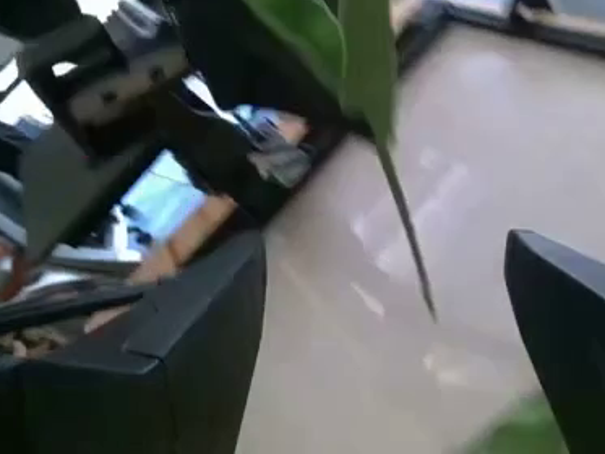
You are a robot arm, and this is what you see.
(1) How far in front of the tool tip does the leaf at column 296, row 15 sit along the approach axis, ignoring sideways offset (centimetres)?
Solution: Roughly 9.3 centimetres.
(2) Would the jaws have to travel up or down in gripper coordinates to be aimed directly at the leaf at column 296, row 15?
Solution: Up.
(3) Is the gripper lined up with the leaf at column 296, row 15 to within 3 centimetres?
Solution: No
